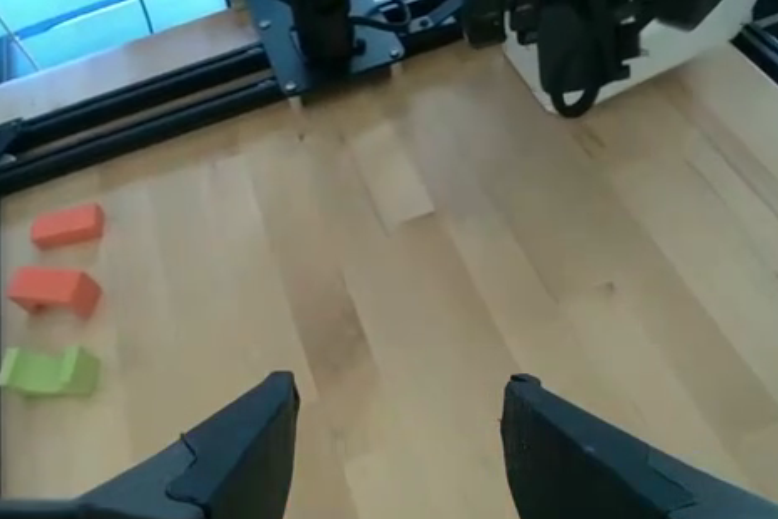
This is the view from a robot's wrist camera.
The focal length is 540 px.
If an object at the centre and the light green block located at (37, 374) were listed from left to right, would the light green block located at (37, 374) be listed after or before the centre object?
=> before
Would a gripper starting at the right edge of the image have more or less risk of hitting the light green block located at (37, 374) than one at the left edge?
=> less
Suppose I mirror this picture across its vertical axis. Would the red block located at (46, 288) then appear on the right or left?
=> right
